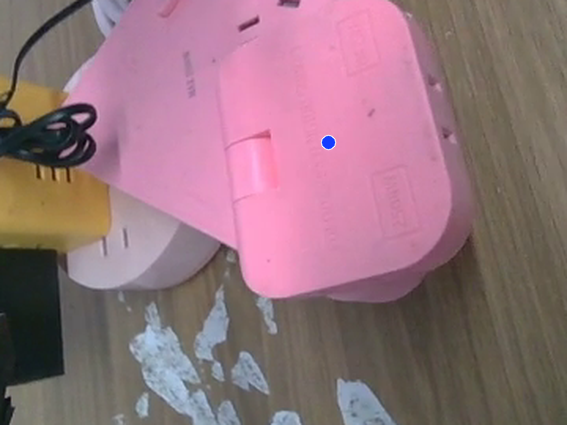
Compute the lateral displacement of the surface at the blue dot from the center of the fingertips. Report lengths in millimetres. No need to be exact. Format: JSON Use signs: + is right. {"right_mm": 7}
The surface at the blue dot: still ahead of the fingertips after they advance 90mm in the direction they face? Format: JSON {"answer": false}
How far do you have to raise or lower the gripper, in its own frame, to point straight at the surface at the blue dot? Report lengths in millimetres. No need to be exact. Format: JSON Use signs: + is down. {"down_mm": -10}
